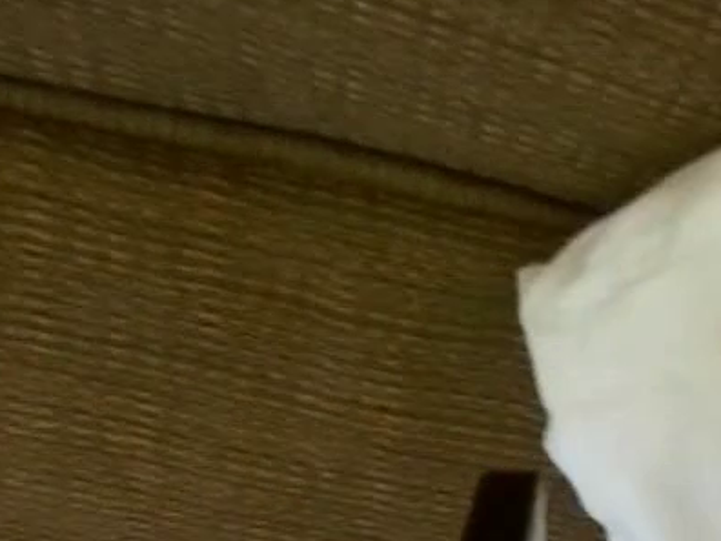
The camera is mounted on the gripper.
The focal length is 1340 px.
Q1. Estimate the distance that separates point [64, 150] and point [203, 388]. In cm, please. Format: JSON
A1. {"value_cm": 6.1}

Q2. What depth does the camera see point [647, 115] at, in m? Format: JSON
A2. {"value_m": 0.262}

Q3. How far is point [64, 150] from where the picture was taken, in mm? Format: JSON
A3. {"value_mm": 288}

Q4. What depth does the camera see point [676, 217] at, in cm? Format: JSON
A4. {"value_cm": 25.3}

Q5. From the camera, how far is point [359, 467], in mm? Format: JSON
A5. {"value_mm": 323}

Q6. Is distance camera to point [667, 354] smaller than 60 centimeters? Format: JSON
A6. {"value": true}

